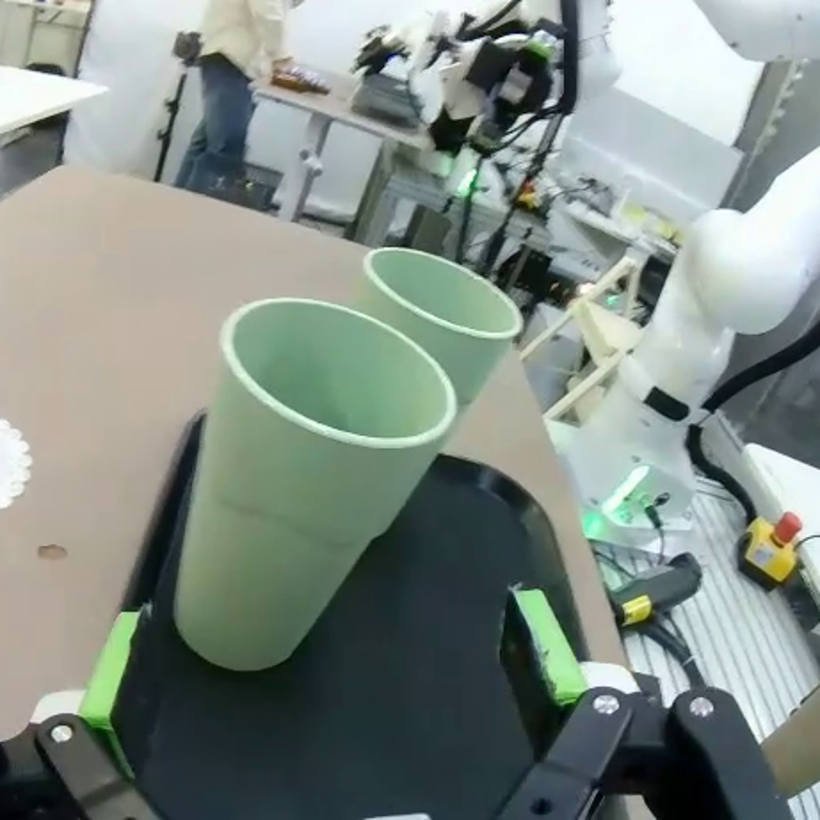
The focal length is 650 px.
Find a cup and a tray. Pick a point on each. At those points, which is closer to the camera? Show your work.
Cup: at (296, 420), depth ≈ 18.9 cm
Tray: at (390, 717), depth ≈ 29.1 cm
Depths: 18.9 < 29.1
Closer to the camera: cup
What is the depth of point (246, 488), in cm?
21.2
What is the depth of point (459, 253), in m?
2.072
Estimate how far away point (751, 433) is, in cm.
315.2
